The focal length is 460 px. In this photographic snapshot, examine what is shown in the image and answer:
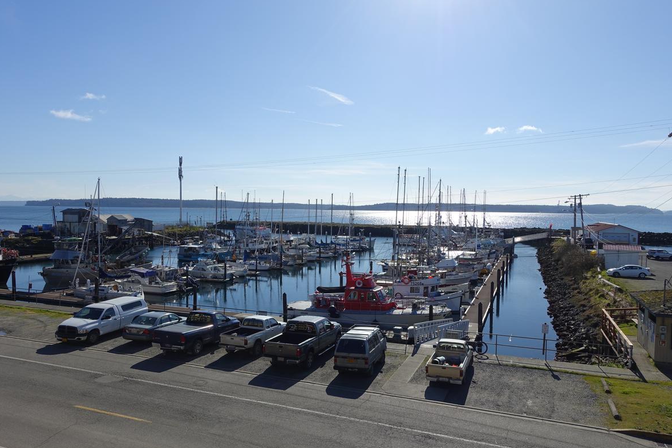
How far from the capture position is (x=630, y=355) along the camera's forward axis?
19.0 m

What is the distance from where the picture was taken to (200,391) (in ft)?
51.7

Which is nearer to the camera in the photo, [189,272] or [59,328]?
[59,328]

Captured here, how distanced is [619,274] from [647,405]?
34.2 metres

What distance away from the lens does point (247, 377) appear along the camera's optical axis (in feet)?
56.9

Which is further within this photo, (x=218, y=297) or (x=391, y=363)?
(x=218, y=297)

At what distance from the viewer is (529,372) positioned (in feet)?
59.5

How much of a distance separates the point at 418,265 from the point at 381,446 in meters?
48.2

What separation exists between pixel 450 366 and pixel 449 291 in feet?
91.9

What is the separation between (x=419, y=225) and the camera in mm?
65972

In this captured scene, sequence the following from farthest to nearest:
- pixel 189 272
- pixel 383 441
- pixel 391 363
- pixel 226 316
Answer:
pixel 189 272 > pixel 226 316 > pixel 391 363 > pixel 383 441

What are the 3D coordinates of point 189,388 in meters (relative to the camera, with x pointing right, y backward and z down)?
(-5.12, -16.02, 5.74)

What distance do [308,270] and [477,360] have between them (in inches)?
2306

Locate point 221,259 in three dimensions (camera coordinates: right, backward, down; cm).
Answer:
(-1905, -7693, 594)

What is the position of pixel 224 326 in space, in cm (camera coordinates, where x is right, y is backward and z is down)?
(-528, -2181, 488)

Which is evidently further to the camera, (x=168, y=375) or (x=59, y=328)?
(x=59, y=328)

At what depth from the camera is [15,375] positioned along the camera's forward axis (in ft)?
56.1

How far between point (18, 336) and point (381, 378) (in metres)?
18.6

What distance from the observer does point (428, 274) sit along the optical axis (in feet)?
169

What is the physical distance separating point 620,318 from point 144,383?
27.0 m

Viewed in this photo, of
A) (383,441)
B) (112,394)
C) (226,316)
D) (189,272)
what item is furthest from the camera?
(189,272)

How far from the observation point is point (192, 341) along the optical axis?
1972cm

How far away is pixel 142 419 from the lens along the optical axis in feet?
43.8
